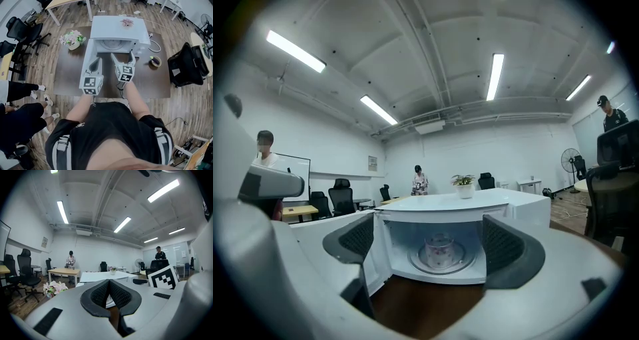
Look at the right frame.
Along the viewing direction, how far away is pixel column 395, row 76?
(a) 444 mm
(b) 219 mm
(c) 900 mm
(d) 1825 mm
d
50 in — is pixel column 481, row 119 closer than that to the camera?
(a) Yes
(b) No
b
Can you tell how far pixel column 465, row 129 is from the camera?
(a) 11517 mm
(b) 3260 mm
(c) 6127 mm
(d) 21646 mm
b
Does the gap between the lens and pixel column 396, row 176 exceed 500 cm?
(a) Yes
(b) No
b
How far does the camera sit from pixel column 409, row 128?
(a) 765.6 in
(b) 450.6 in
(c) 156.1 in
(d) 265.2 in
c
